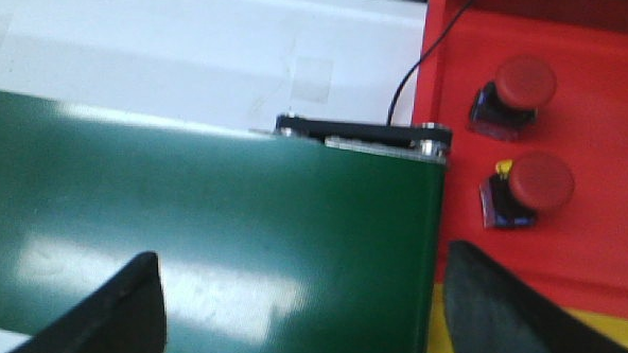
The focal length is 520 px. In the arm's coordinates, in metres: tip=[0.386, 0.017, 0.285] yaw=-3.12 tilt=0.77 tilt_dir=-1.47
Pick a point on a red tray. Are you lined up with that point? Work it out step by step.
Red tray: at (579, 257)
Spot straight below the gripper: (335, 336)
Gap right in the picture ≈ 0.167 m
Gap up in the picture ≈ 0.049 m
Picture right, in the arm's axes = (cos(yaw), sin(yaw)) = (cos(-3.12), sin(-3.12)) = (-1.000, -0.022)
Picture up, in the arm's axes = (-sin(yaw), cos(yaw)) = (0.022, -1.000)
Move = gap right × picture right + gap up × picture up = 0.167 × (-1.000, -0.022) + 0.049 × (0.022, -1.000) = (-0.166, -0.053) m
New position = tip + move = (0.386, 0.017) + (-0.166, -0.053) = (0.220, -0.036) m
Distance to move = √((-0.166)² + (-0.053)²) = 0.174 m
Lined up (within 0.02 m)? 0.174 ≥ 0.02, so no
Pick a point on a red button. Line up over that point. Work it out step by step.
Red button: at (525, 80)
Spot straight below the gripper: (335, 336)
Gap right in the picture ≈ 0.127 m
Gap up in the picture ≈ 0.146 m
Picture right, in the arm's axes = (cos(yaw), sin(yaw)) = (cos(-3.12), sin(-3.12)) = (-1.000, -0.022)
Picture up, in the arm's axes = (-sin(yaw), cos(yaw)) = (0.022, -1.000)
Move = gap right × picture right + gap up × picture up = 0.127 × (-1.000, -0.022) + 0.146 × (0.022, -1.000) = (-0.124, -0.149) m
New position = tip + move = (0.386, 0.017) + (-0.124, -0.149) = (0.262, -0.132) m
Distance to move = √((-0.124)² + (-0.149)²) = 0.194 m
Lined up already (within 0.02 m)? 0.194 ≥ 0.02, so no
